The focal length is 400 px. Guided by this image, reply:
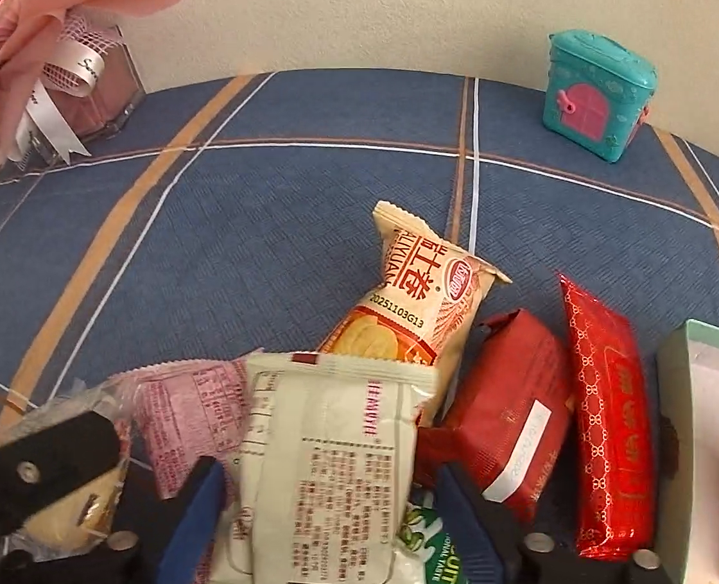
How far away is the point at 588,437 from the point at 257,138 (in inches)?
11.12

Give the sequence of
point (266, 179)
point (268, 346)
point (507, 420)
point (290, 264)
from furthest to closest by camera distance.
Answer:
point (266, 179) → point (290, 264) → point (268, 346) → point (507, 420)

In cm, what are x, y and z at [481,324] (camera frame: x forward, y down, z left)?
(15.5, 1.2, -5.0)

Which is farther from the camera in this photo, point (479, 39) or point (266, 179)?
point (479, 39)

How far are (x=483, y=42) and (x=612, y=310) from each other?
284 millimetres

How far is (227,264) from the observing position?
0.206 metres

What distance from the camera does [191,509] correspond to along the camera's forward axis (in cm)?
7.7

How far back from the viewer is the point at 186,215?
235 millimetres

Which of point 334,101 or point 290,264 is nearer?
point 290,264

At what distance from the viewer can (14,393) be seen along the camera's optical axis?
167 mm

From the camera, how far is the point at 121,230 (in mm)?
237

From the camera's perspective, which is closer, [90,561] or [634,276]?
[90,561]

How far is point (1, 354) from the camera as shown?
18.6 centimetres

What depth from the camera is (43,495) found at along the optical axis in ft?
0.196

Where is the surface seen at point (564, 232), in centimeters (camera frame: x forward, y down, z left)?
(20.4, -3.8, -11.7)

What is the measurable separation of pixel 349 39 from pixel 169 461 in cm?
38.6

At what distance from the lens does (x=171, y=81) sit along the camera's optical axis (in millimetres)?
391

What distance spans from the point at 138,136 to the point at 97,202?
0.101 m

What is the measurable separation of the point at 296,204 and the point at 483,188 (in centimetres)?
11.2

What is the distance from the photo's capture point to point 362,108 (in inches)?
11.66

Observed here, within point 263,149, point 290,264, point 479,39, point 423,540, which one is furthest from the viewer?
point 479,39

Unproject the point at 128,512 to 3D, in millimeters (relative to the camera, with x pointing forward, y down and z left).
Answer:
(130, 93, 100)

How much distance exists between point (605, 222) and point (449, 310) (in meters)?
0.148
